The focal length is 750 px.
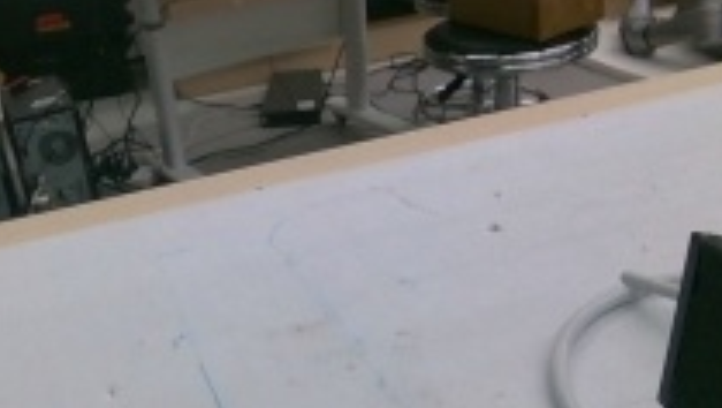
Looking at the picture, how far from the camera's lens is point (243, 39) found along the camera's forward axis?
1.955 metres

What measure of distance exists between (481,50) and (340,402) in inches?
47.70

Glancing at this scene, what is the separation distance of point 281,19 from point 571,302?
1.793 m

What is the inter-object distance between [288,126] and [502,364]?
81.78 inches

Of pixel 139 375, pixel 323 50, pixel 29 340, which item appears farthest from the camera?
pixel 323 50

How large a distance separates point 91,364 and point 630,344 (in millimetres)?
191

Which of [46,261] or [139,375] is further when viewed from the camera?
[46,261]

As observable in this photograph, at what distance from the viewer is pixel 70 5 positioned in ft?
7.834

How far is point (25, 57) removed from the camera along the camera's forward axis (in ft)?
7.957

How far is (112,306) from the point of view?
0.304 meters

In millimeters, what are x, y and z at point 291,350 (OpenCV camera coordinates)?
(-26, 54, 273)

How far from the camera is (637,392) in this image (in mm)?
251

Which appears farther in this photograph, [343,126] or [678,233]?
[343,126]

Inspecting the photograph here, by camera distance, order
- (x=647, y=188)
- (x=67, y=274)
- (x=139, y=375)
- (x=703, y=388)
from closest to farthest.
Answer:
1. (x=703, y=388)
2. (x=139, y=375)
3. (x=67, y=274)
4. (x=647, y=188)

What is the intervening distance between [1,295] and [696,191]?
1.045 feet

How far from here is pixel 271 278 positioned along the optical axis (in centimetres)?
31.8

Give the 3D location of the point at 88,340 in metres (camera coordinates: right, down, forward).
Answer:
(-0.107, 0.054, 0.281)

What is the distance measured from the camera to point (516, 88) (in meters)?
1.501

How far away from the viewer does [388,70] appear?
2.587 metres

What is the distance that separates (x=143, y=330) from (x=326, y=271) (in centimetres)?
8.2

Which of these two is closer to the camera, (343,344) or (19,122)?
(343,344)

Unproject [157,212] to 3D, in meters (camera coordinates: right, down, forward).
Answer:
(-0.107, 0.004, 0.380)

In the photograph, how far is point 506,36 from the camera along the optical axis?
1.435 metres
